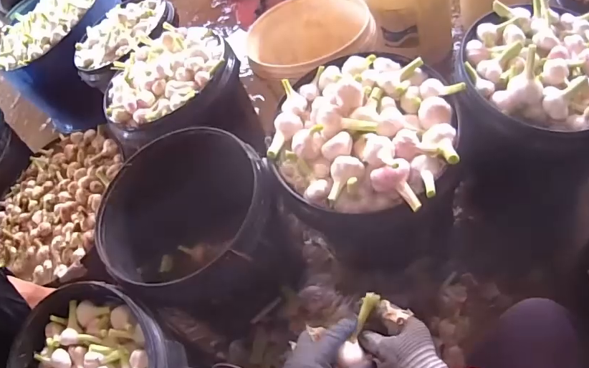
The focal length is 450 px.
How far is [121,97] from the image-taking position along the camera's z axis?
1032 mm

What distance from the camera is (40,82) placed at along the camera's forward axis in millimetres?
1521

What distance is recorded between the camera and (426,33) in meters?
1.223

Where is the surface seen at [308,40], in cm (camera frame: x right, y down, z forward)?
(4.1, -41.1, 123.0)

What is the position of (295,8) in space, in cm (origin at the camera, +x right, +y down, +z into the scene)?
(0.5, -48.6, 116.5)

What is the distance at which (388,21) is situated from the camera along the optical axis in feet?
3.885

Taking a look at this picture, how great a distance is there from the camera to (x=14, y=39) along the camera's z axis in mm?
1541

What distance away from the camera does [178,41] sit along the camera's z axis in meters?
1.098

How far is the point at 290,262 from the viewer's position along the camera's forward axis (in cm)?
93.6

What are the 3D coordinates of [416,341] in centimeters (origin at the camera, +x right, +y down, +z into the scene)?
(13.4, 17.4, 45.4)

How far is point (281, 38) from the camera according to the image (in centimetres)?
118.8

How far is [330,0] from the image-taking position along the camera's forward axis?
3.591ft
